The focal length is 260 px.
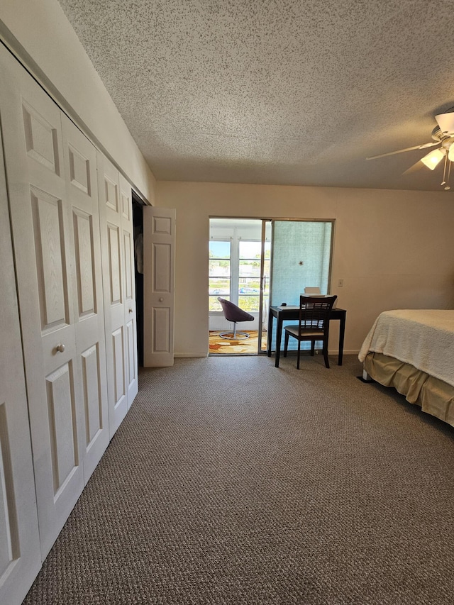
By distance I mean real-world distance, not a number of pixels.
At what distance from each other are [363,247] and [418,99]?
7.23 feet

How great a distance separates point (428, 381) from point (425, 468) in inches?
31.2

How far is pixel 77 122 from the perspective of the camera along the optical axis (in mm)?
1328

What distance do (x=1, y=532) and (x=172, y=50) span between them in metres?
2.18

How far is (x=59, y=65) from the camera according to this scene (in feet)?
3.67

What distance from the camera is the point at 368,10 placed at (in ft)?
3.71

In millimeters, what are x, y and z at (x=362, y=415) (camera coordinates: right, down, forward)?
(1166, 973, 2236)

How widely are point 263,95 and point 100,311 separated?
1.77 m

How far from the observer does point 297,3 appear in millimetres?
1106

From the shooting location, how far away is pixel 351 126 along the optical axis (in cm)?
210

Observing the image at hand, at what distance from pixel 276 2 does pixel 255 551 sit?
2.38m

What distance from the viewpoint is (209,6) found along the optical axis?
113 centimetres

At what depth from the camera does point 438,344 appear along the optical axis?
2123 millimetres

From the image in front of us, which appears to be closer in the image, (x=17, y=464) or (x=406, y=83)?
(x=17, y=464)

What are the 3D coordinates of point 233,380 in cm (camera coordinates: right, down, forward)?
(8, 88, 292)

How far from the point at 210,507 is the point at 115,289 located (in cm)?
148

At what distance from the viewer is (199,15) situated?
1172 mm

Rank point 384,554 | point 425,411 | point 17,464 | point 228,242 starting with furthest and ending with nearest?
point 228,242 → point 425,411 → point 384,554 → point 17,464

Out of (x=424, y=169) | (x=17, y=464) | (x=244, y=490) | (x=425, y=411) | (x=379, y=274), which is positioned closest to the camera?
(x=17, y=464)

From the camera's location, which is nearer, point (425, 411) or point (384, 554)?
point (384, 554)

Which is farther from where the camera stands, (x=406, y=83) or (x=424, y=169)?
(x=424, y=169)

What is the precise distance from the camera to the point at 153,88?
5.52 ft

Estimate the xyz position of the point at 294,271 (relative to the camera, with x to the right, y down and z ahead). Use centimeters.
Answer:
(98, -45, 377)
